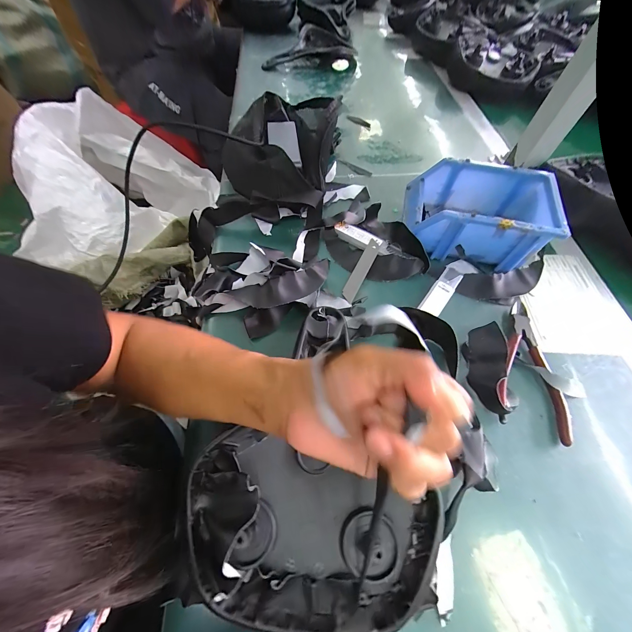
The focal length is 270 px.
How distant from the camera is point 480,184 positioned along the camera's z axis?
392 millimetres

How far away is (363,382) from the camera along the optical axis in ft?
0.478

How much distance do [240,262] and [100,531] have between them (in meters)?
0.296

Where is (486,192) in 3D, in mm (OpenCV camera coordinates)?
(253, -183, 400)

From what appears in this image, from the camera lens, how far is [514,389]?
29.7 cm

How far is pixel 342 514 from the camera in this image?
20.9 cm

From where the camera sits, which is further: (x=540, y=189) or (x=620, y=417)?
(x=540, y=189)

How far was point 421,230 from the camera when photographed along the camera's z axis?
13.80 inches

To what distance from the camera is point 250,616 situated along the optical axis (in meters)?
0.181

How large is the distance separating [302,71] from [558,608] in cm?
110.1

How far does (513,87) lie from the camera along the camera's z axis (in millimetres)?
618

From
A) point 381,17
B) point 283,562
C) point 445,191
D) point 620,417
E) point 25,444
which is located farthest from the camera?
point 381,17

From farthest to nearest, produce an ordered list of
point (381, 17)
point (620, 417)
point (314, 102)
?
point (381, 17) > point (314, 102) > point (620, 417)

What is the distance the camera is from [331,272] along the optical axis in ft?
1.203

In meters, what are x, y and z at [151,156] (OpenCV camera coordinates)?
(-0.584, -0.567, 0.956)

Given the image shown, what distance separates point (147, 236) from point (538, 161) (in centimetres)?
108.2

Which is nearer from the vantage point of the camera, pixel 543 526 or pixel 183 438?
pixel 543 526

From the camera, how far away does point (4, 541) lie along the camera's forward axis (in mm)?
111

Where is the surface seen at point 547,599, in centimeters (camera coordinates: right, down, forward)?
(18.5, 22.7, 21.6)

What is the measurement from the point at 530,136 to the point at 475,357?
1.283 feet

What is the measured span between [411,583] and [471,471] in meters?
0.107

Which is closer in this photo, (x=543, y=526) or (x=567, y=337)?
(x=543, y=526)

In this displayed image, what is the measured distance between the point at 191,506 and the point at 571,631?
0.992ft
